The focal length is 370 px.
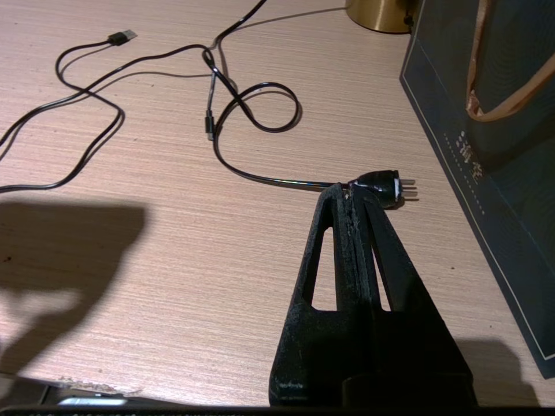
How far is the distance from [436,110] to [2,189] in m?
0.41

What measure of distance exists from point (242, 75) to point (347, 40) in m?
0.15

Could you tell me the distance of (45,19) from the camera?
1.678 ft

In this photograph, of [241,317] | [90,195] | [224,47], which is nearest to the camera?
[241,317]

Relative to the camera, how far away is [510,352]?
258mm

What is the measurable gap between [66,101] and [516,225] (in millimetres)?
452

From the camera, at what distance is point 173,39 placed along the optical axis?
481mm

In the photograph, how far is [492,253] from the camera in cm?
29.1

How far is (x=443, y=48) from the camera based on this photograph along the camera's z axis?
1.039 feet

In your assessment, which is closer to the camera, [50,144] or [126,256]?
[126,256]

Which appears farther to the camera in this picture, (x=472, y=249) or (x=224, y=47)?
(x=224, y=47)

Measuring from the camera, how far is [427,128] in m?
0.37

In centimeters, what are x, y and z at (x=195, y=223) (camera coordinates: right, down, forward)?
(-7.0, 1.3, 33.2)

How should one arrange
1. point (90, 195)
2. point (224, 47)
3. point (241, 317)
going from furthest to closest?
point (224, 47), point (90, 195), point (241, 317)

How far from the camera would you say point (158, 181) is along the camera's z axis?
358 mm

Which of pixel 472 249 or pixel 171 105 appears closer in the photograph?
pixel 472 249

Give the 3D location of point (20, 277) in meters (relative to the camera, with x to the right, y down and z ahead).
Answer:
(-0.200, 0.054, 0.313)

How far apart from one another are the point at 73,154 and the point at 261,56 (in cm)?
23.4

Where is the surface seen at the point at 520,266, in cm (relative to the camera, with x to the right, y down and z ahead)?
(17.9, 4.3, 25.7)

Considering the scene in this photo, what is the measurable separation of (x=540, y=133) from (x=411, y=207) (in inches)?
5.16

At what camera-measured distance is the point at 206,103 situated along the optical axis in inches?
16.32

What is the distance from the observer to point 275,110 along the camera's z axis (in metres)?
0.41

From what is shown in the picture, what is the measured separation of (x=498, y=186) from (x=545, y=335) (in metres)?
0.11
